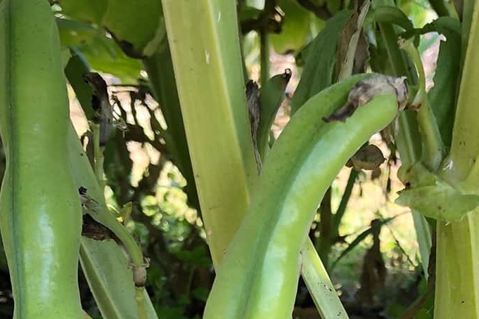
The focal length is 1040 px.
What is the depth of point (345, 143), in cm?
21.2
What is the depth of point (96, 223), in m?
0.254
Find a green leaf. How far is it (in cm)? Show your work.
Position in the image: (320, 60)
Endpoints: (295, 112), (344, 10)
Apparent span = √((344 − 295)² + (112 − 10)²) = 113 px
True span ≈ 2.8 cm
Depth = focal length × true span / apparent span = 1040 × 2.8 / 113 = 25.8 cm
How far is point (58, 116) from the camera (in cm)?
24.8
